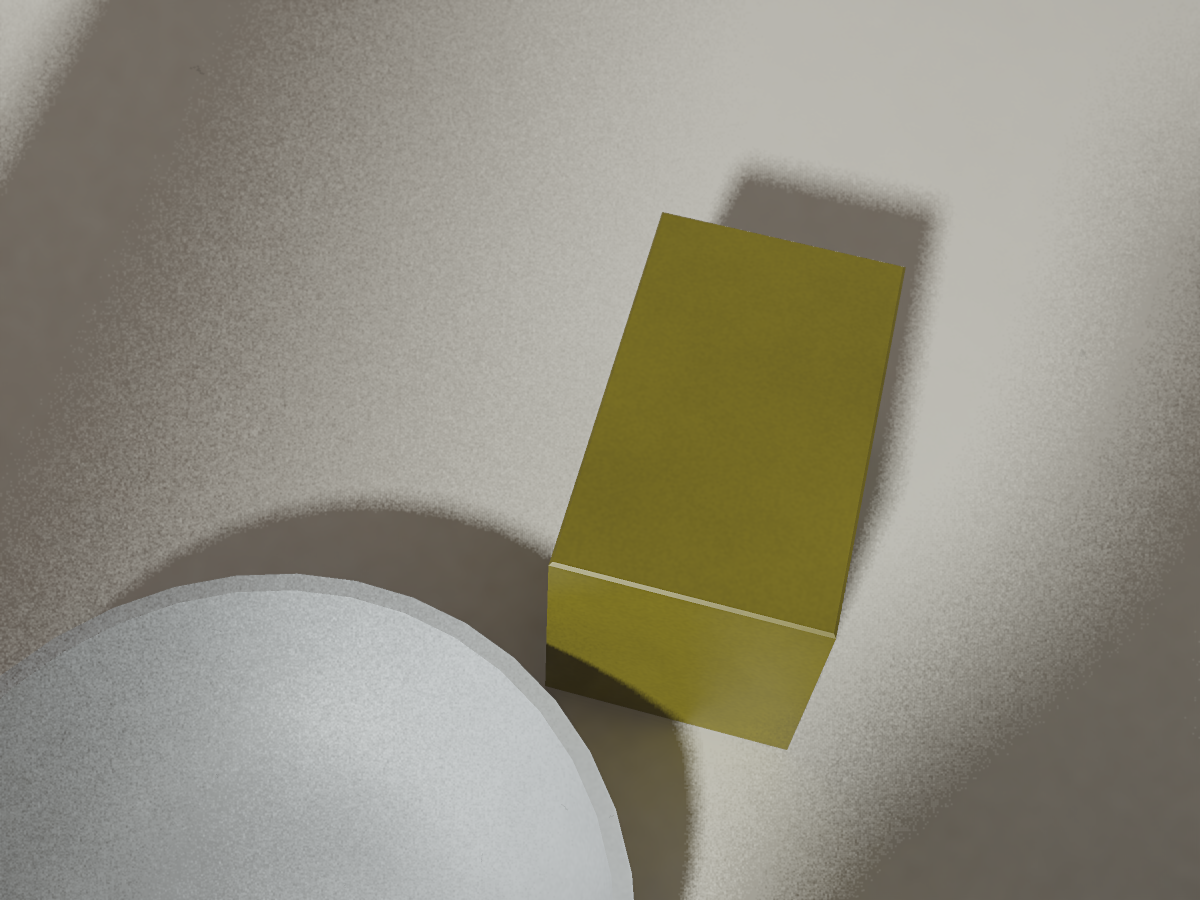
How wide is the block where the fingers would close on it? [centimetres] 4.3 centimeters.
